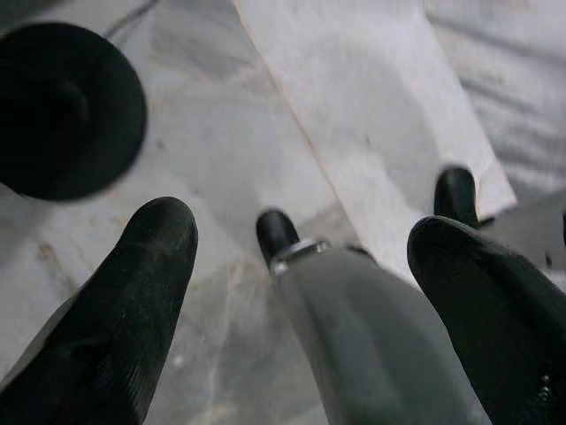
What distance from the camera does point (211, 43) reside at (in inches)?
23.77

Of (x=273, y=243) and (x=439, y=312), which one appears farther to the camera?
(x=273, y=243)

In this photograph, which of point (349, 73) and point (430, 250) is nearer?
point (430, 250)

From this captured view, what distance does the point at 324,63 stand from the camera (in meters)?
0.616

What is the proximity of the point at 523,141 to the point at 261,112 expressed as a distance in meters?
0.472

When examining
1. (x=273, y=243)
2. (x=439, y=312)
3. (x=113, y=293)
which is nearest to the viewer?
(x=113, y=293)

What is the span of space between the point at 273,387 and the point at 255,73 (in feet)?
1.805

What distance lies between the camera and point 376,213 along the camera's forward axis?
0.634 meters

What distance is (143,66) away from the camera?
23.59 inches

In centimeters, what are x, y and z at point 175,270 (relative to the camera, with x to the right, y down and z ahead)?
(-2.6, 1.3, 8.3)

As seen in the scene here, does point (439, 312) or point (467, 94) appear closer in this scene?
point (439, 312)

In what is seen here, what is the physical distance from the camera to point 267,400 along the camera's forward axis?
25.27 inches

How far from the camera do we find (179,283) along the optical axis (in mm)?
87

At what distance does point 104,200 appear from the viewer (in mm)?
609

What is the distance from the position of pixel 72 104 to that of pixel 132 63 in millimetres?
118

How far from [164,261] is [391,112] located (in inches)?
24.32

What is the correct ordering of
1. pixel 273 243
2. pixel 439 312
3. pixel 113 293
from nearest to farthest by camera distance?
pixel 113 293
pixel 439 312
pixel 273 243

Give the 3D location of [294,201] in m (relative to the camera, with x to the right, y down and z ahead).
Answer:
(0.013, -0.020, 0.625)

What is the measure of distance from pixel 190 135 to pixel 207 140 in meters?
0.029

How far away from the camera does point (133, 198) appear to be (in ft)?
2.005

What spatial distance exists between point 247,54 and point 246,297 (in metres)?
0.418

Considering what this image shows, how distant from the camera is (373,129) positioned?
0.626 meters

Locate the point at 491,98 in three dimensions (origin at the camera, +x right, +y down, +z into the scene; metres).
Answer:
(0.363, -0.204, 0.636)
